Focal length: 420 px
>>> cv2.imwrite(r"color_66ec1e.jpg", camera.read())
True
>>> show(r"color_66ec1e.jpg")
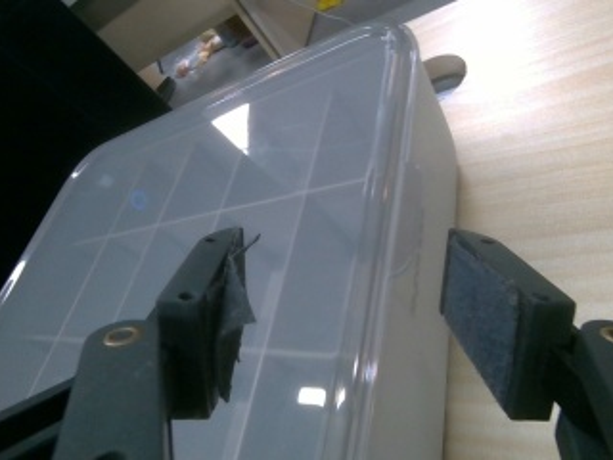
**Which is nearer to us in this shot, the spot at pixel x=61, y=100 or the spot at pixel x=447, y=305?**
spot at pixel x=447, y=305

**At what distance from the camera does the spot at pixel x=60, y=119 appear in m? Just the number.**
1.30

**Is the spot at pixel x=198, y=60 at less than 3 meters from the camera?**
Yes.

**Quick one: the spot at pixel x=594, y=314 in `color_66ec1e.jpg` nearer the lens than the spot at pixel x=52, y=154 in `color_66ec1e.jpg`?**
Yes.

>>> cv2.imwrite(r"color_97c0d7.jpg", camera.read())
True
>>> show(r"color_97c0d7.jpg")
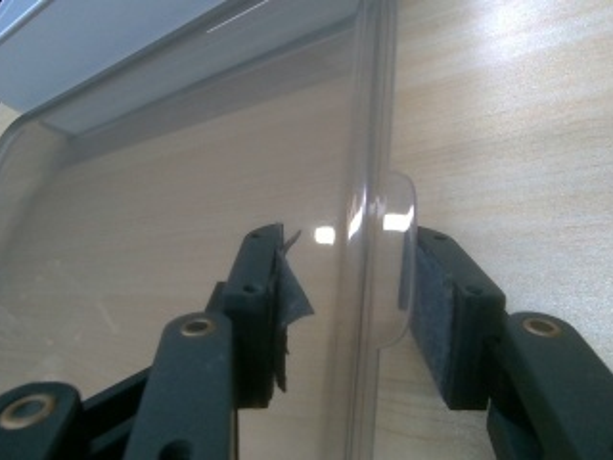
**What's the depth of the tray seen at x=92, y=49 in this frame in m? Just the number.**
0.24

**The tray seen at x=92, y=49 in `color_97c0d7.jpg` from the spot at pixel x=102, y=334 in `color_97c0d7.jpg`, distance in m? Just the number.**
0.16

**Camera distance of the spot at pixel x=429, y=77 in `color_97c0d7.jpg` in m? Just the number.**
0.16

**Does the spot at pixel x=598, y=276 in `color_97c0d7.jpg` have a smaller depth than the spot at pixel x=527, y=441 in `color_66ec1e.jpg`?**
Yes.

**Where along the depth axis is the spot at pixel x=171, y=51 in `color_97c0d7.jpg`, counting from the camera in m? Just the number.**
0.23

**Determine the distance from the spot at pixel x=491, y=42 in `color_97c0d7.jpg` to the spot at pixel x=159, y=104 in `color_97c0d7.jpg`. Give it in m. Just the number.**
0.19

